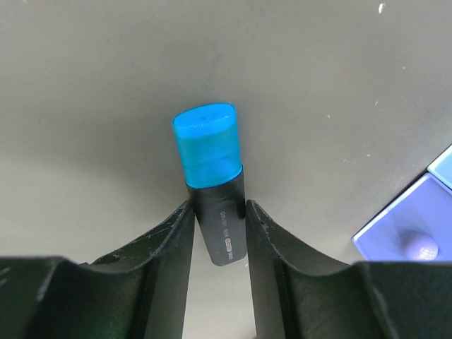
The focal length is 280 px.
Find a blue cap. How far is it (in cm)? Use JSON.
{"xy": [212, 177], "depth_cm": 12.1}
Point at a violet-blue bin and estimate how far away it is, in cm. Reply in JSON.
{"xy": [406, 234], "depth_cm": 18.2}
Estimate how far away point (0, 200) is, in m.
0.12
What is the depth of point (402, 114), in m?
0.15
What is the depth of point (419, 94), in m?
0.14
